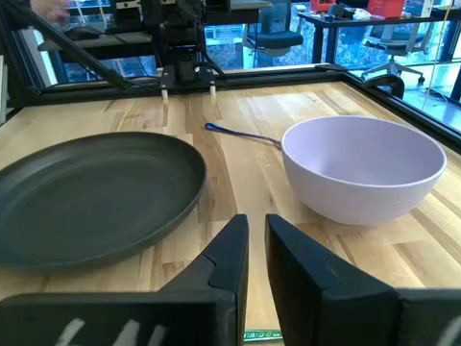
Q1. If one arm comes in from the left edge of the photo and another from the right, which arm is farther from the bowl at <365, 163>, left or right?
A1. left

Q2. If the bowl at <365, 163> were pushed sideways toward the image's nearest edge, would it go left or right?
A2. right

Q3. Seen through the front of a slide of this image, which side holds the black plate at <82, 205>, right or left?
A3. left

